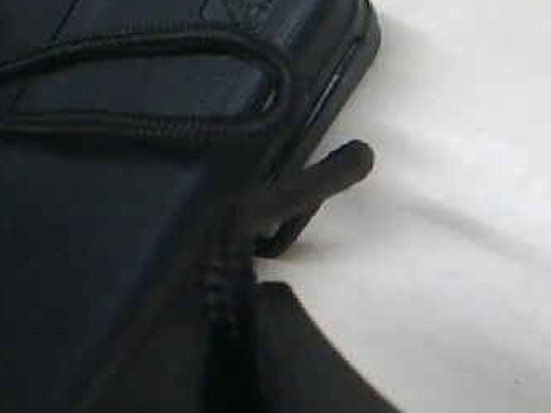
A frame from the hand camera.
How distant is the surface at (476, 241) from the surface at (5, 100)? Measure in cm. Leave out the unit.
15.1
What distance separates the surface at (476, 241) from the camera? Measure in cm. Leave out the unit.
25.4
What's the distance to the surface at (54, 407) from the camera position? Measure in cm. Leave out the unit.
23.2
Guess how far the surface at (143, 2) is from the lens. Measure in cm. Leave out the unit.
23.3
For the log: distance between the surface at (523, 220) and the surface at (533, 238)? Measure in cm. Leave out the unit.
0.6
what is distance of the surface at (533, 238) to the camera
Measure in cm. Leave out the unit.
24.9
